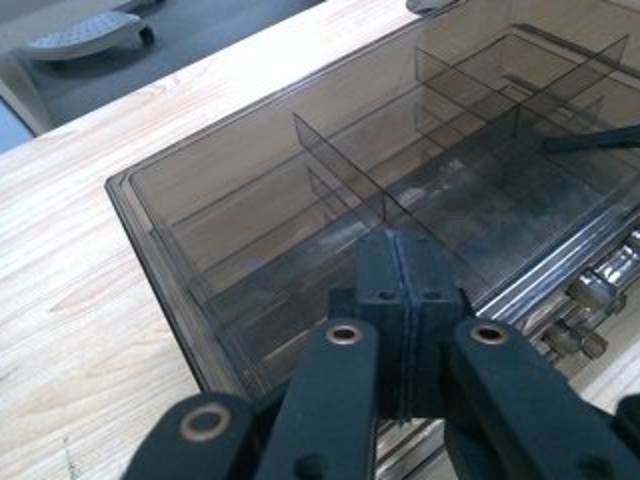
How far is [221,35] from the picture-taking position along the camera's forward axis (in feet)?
5.224

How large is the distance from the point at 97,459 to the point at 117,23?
1725 mm

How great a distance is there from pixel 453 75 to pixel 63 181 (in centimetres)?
28.6

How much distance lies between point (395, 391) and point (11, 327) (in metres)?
0.265

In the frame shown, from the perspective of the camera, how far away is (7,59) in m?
1.383

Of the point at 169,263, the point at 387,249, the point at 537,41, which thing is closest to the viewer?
the point at 387,249

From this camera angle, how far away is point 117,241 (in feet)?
0.944

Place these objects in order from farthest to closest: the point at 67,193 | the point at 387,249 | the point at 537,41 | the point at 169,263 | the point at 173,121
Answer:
1. the point at 173,121
2. the point at 67,193
3. the point at 537,41
4. the point at 169,263
5. the point at 387,249

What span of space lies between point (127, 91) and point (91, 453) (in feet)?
4.892

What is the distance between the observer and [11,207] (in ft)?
1.066

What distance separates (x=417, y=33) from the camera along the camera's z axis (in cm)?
20.7

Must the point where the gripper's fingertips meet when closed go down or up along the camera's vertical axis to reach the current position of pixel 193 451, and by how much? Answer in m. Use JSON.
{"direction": "down", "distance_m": 0.017}

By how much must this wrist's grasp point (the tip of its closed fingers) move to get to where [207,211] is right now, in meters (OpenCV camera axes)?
(-0.067, -0.020, 0.084)

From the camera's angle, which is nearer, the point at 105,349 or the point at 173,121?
the point at 105,349

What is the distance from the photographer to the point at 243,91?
0.366 metres

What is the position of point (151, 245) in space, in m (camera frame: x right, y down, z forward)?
(-0.054, 0.002, 0.142)

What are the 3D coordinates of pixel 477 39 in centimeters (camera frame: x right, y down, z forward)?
(8.5, -10.9, 23.0)

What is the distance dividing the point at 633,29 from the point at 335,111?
0.458 ft

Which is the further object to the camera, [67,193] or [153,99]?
[153,99]

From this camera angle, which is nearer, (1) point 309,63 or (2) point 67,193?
(2) point 67,193

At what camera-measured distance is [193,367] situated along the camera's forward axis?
11.0 centimetres

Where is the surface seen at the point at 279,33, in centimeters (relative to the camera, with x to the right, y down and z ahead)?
(-3.8, -19.6, 41.2)

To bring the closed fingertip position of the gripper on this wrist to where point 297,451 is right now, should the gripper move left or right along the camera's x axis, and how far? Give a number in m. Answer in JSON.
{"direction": "left", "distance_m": 0.019}

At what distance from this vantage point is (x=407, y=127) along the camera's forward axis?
23.7 cm

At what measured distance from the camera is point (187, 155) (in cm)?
17.7

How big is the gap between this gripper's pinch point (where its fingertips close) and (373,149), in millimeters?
132

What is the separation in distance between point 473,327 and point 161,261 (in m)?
0.099
